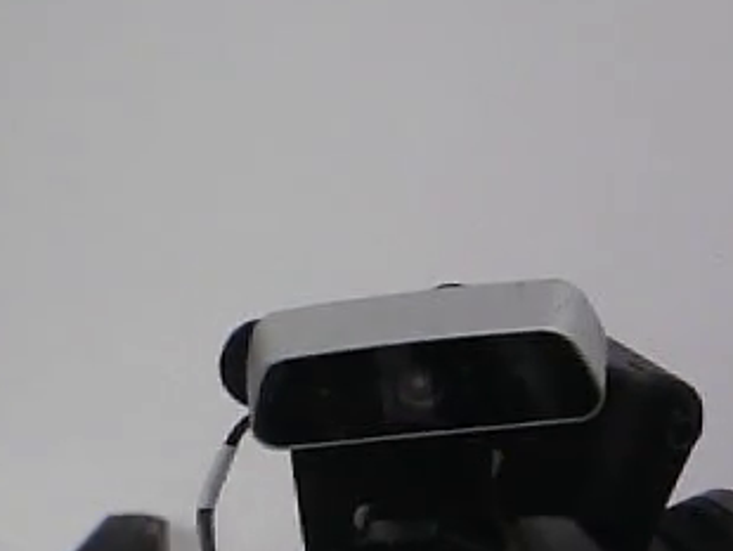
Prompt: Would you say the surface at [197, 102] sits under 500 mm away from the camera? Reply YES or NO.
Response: NO

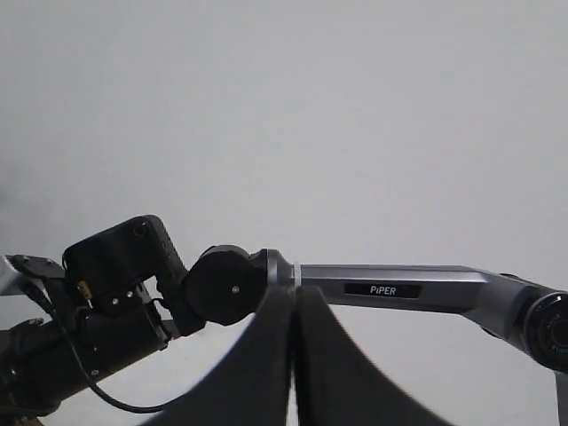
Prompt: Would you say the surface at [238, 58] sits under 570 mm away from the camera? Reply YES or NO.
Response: NO

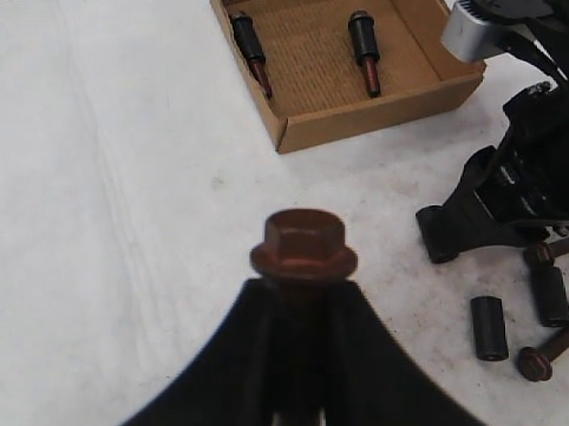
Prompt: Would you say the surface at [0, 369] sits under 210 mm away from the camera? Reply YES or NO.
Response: NO

